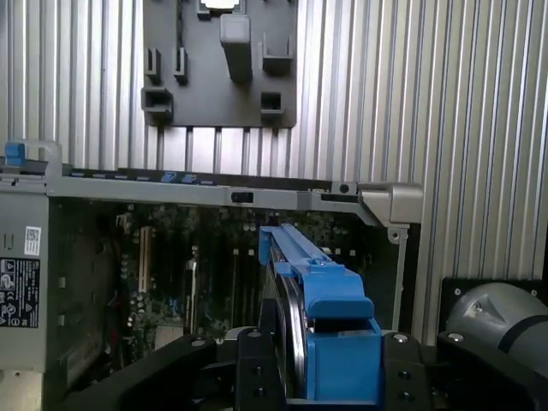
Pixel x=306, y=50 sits 18.4 inches from the camera.
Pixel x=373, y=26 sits 18.6 inches from the camera.
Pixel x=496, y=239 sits 19.8 inches from the camera.
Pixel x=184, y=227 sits 17.6 inches from the camera.
